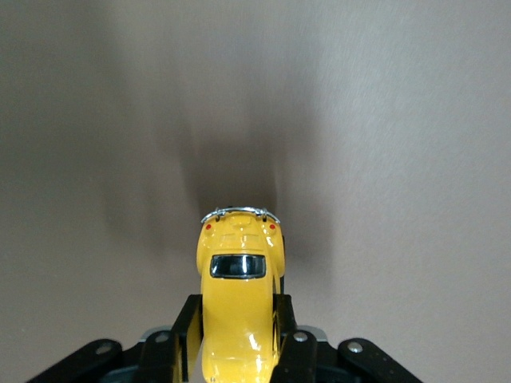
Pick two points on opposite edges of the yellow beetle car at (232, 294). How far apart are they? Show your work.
Actual size ≈ 3.3 cm
Edge pixels: (202, 294), (272, 294)
Size in the image = 272 - 202 = 70 px
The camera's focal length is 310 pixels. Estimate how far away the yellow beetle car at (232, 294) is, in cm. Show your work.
Distance = focal length · actual size / size in the image = 310 · 3.3 / 70 = 14.6 cm
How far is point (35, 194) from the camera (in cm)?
20.2
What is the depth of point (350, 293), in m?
0.195
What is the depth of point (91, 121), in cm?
18.4
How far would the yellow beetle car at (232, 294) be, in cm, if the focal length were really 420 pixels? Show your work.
Distance = focal length · actual size / size in the image = 420 · 3.3 / 70 = 19.8 cm
